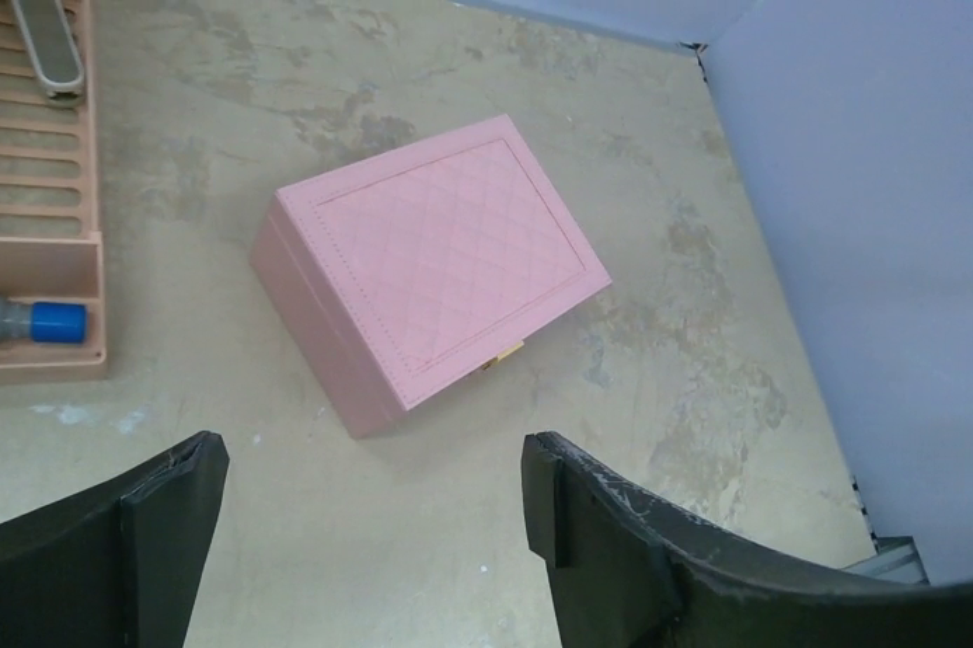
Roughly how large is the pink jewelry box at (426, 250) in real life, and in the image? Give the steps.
Actual size ≈ 24.7 cm
Opposite edges: (291, 333), (546, 177)
Size in pixels = √((546 − 291)² + (333 − 177)²) = 299 px
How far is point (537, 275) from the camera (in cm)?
47.0
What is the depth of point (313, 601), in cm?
43.0
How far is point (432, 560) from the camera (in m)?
0.476
